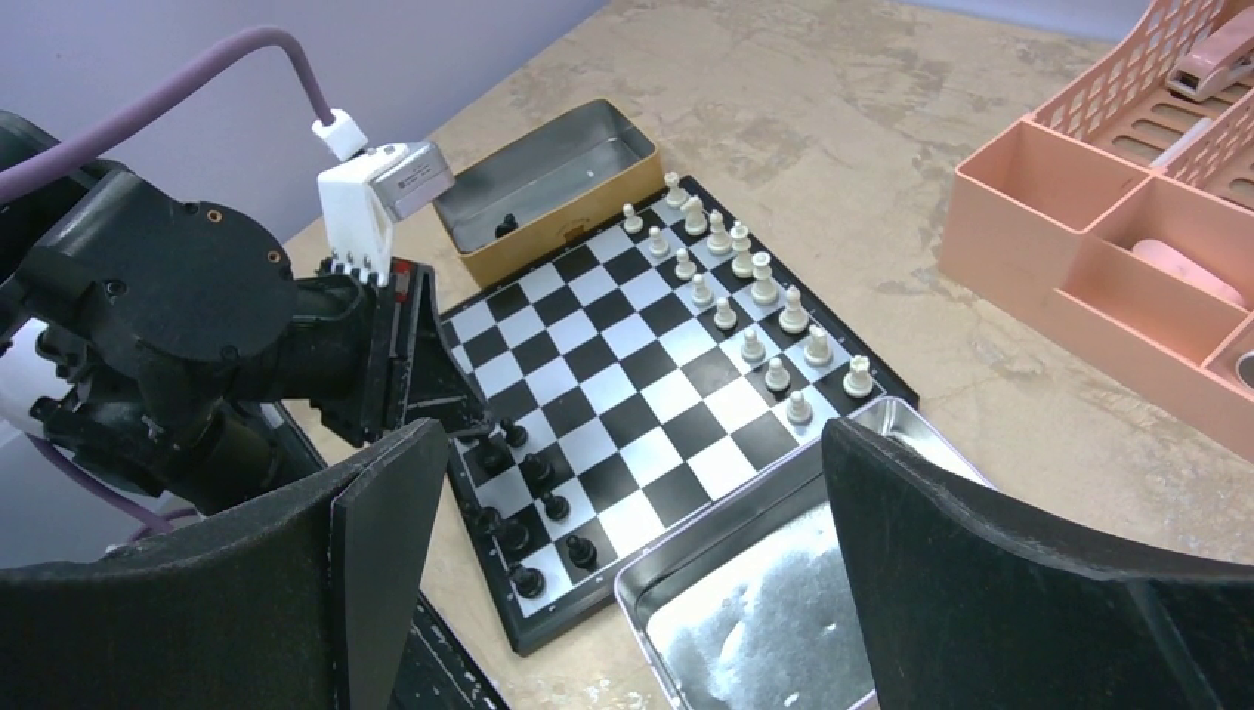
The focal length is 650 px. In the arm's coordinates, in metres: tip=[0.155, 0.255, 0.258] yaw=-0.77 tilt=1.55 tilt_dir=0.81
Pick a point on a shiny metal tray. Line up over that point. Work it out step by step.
Shiny metal tray: pixel (734, 595)
Going straight down, the gripper lands at: (753, 668)
Gap right in the image ≈ -0.006 m
Gap up in the image ≈ 0.038 m
Image right, in the arm's axes = (cos(yaw), sin(yaw)) = (cos(-0.77), sin(-0.77)) = (0.718, -0.696)
Image up, in the arm's axes = (-sin(yaw), cos(yaw)) = (0.696, 0.718)
Move = gap right · image right + gap up · image up = -0.006 · (0.718, -0.696) + 0.038 · (0.696, 0.718) = (0.022, 0.031) m
New position = tip + move = (0.155, 0.255) + (0.022, 0.031) = (0.177, 0.286) m
Distance to move = √(0.022² + 0.031²) = 0.038 m
Lined up before moving (within 0.02 m)? 0.038 ≥ 0.02, so no
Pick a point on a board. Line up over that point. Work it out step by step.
Board: pixel (598, 361)
Going straight down, the gripper lands at: (753, 668)
Gap right in the image ≈ -0.087 m
Gap up in the image ≈ 0.204 m
Image right, in the arm's axes = (cos(yaw), sin(yaw)) = (cos(-0.77), sin(-0.77)) = (0.718, -0.696)
Image up, in the arm's axes = (-sin(yaw), cos(yaw)) = (0.696, 0.718)
Move = gap right · image right + gap up · image up = -0.087 · (0.718, -0.696) + 0.204 · (0.696, 0.718) = (0.080, 0.207) m
New position = tip + move = (0.155, 0.255) + (0.080, 0.207) = (0.235, 0.462) m
Distance to move = √(0.080² + 0.207²) = 0.222 m
Lined up before moving (within 0.02 m)? 0.222 ≥ 0.02, so no
